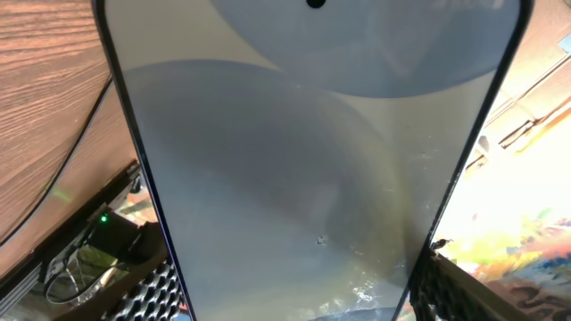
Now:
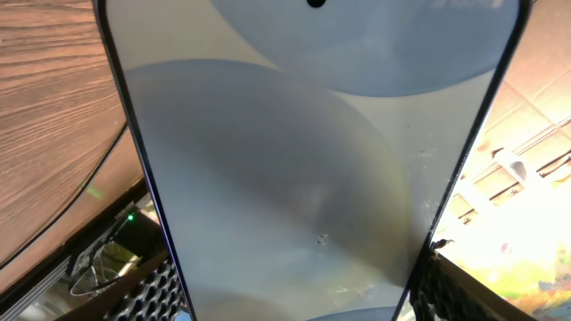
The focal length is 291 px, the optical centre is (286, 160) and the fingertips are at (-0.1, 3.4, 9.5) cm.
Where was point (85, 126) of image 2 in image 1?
[40, 125]
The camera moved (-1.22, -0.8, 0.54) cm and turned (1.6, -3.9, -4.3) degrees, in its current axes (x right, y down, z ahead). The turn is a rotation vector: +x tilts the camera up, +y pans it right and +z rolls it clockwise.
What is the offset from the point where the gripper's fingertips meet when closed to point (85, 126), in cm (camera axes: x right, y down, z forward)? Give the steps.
In image 1: (40, 125)
Lens distortion: small
Corrected for the turn = (40, 125) rotated by (-1.6, 3.9, 4.3) degrees = (76, 118)
Disparity in x = 76 - 85 = -9 px, too small to triangulate
Depth by eye ≈ 26.3 cm
Right of the camera ≈ -18.4 cm
Down from the camera ≈ -3.2 cm
Offset = (right, down, depth) - fingertips = (-18.4, -3.2, 26.3) - (-0.1, 3.4, 9.5) = (-18.3, -6.6, 16.8) cm
Would the fingertips close on that exact spot? no
